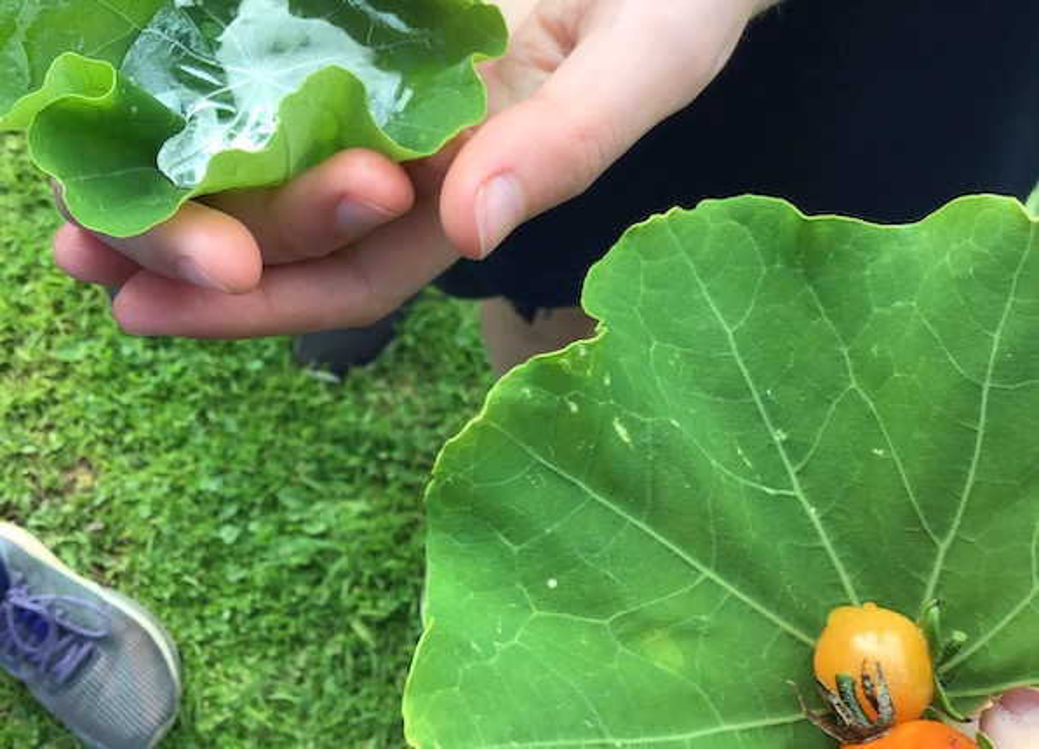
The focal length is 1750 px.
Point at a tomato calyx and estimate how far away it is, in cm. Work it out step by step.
Location: (853, 708)
Endpoints: (804, 713), (893, 702)
Apparent span = √((893 - 804)² + (713 - 702)²) = 90 px
Physical span ≈ 1.7 cm
Depth = focal length × physical span / apparent span = 1750 × 1.7 / 90 = 33.1 cm
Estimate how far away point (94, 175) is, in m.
0.396
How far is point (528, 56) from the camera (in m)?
0.453
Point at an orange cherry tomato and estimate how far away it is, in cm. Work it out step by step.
Location: (874, 648)
Endpoints: (827, 620), (933, 695)
Apparent span = √((933 - 827)² + (695 - 620)²) = 130 px
Physical span ≈ 2.5 cm
Depth = focal length × physical span / apparent span = 1750 × 2.5 / 130 = 33.7 cm
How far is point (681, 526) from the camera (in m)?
0.356
